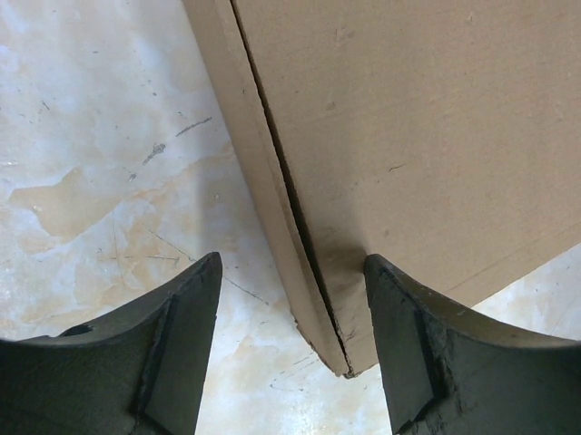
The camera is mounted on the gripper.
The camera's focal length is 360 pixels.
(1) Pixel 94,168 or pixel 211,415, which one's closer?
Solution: pixel 94,168
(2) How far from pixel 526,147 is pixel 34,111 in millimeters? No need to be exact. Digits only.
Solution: 231
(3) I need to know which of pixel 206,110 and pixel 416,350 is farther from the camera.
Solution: pixel 206,110
